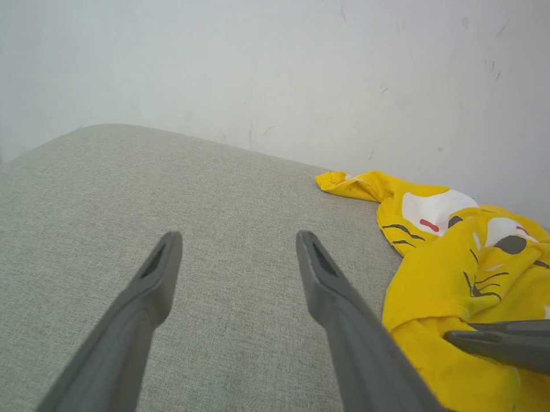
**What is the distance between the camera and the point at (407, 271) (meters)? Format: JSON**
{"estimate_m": 0.238}

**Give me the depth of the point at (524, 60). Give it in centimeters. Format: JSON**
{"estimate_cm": 49.8}

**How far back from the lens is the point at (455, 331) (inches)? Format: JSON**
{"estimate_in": 7.4}

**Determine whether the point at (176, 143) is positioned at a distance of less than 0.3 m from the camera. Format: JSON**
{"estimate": false}

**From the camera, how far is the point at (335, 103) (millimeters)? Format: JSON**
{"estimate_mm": 573}

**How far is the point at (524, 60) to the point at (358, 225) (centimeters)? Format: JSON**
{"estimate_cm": 46.7}

